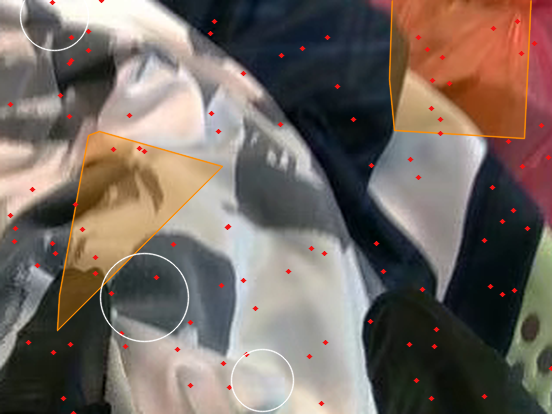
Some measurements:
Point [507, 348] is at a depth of 20.0 centimeters.
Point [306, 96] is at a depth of 21.5 centimeters.
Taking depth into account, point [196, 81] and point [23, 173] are 4.9 centimeters apart.
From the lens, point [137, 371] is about 9.6 centimeters away.
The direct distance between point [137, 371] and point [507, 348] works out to 13.2 centimeters.
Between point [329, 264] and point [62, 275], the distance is 5.8 centimeters.
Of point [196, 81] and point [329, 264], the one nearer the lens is point [329, 264].
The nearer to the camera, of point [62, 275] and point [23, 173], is point [62, 275].
